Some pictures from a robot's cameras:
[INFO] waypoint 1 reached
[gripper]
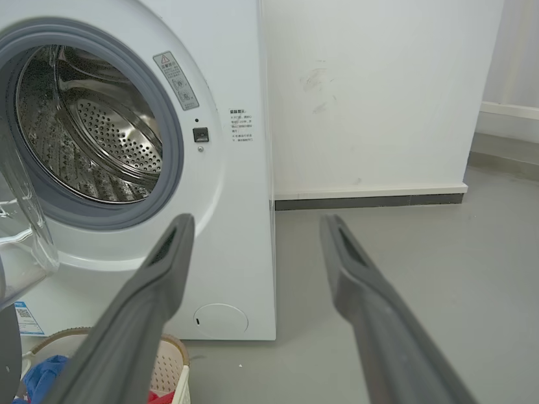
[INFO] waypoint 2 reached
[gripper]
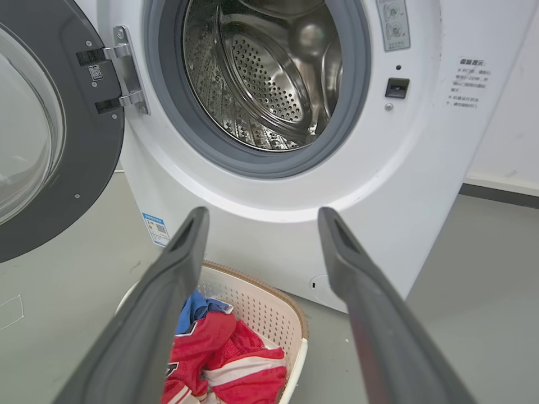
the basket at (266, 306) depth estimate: 52.6 cm
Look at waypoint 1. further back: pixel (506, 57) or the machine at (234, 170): Pixel (506, 57)
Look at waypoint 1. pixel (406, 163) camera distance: 111.4 cm
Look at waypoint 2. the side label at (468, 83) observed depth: 27.7 cm
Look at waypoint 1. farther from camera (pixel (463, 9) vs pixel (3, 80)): Pixel (463, 9)
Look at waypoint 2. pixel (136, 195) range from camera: 63.7 cm
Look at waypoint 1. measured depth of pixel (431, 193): 115.5 cm
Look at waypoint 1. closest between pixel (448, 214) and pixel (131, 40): Pixel (131, 40)
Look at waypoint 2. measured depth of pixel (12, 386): 50.1 cm
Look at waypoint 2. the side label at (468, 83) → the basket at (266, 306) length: 45.1 cm
